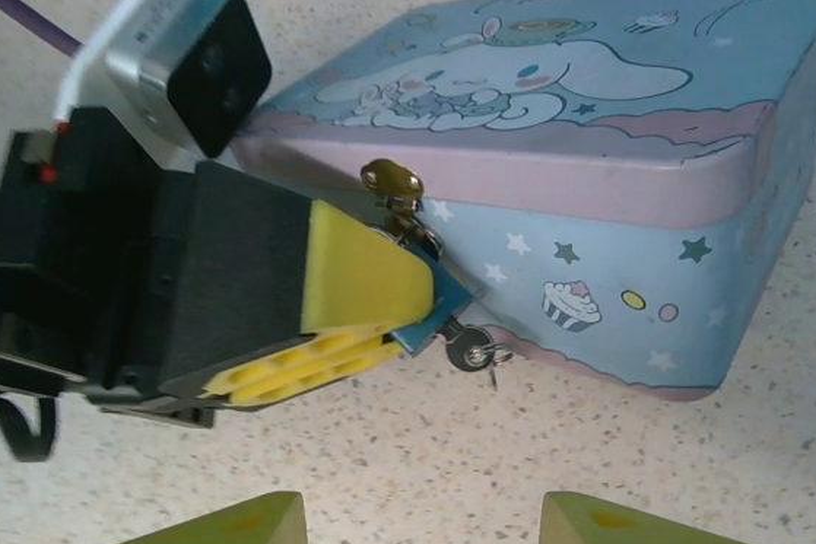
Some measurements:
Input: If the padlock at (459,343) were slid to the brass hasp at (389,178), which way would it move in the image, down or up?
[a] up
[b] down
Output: a
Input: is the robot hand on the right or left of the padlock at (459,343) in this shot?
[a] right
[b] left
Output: b
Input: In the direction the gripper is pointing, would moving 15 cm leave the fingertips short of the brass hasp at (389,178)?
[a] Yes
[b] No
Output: b
